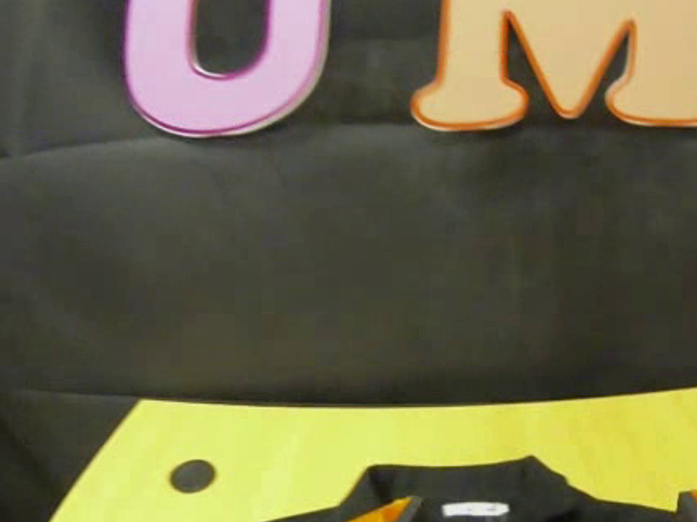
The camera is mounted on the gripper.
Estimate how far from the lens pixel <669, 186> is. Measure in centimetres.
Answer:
45.1 centimetres.
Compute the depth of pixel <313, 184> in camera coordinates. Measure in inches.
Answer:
21.1 inches.
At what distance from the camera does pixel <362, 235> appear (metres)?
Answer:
0.544 metres.
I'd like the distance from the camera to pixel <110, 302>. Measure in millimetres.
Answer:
634 millimetres.
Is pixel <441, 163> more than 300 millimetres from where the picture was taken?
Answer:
Yes.
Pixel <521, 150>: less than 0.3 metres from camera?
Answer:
No.
